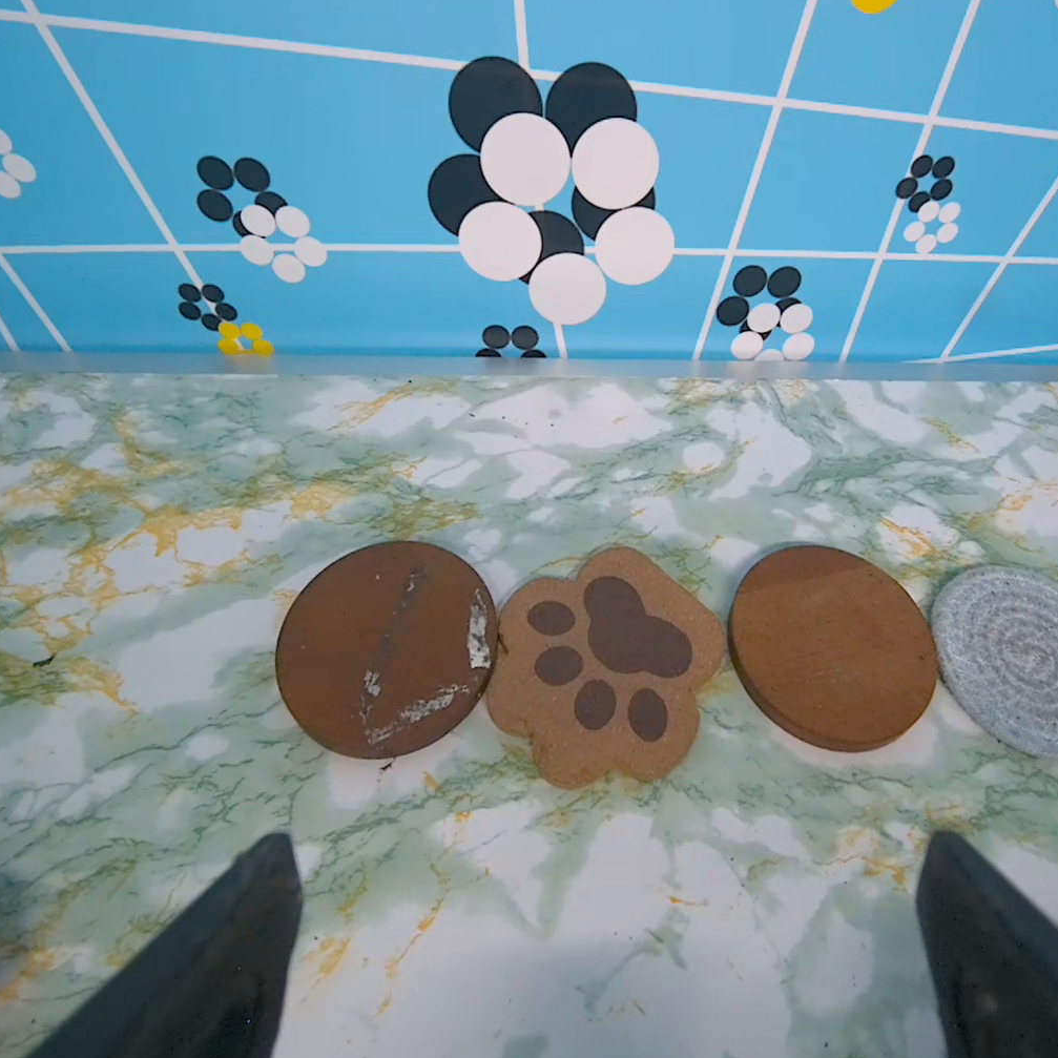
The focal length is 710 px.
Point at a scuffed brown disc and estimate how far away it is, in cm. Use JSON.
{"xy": [389, 628], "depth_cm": 37.3}
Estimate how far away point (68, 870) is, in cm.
31.0
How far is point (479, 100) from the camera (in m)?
0.419
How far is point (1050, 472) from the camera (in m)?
0.483
